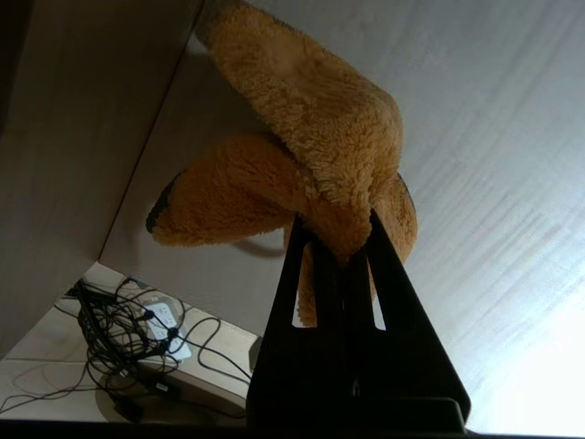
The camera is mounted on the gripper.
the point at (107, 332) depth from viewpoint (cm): 131.5
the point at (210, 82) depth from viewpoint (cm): 24.9
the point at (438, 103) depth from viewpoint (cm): 25.1
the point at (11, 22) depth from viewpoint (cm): 10.3
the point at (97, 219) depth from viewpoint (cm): 25.0
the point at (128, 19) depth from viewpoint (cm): 15.5
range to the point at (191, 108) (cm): 25.6
